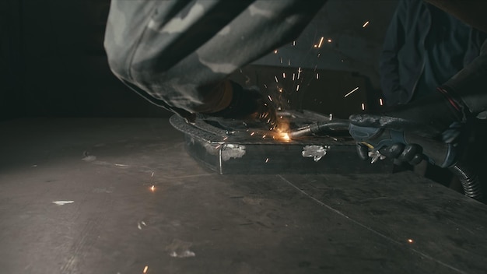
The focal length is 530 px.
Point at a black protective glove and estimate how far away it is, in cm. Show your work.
Location: (416, 123)
Edges: (357, 143), (467, 112)
Size in pixels = sqrt((467 - 357)^2 + (143 - 112)^2) = 114 px
True size ≈ 19.1 cm
Depth = focal length * true size / size in pixels = 530 * 19.1 / 114 = 88.8 cm
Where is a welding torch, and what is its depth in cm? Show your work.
Location: (397, 137)
Edges: (288, 132), (478, 177)
Size in pixels = sqrt((478 - 288)^2 + (177 - 132)^2) = 195 px
True size ≈ 33.6 cm
Depth = focal length * true size / size in pixels = 530 * 33.6 / 195 = 91.3 cm
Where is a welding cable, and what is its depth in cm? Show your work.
Location: (467, 180)
Edges: (456, 163), (481, 201)
Size in pixels = sqrt((481 - 456)^2 + (201 - 163)^2) = 45 px
True size ≈ 8.0 cm
Depth = focal length * true size / size in pixels = 530 * 8.0 / 45 = 94.2 cm
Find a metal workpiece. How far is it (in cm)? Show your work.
Location: (274, 146)
Edges: (169, 121), (390, 162)
Size in pixels = sqrt((390 - 169)^2 + (162 - 121)^2) = 225 px
True size ≈ 42.1 cm
Depth = focal length * true size / size in pixels = 530 * 42.1 / 225 = 99.2 cm
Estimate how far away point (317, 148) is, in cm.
99.1
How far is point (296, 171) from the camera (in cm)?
98.6
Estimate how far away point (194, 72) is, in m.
0.588
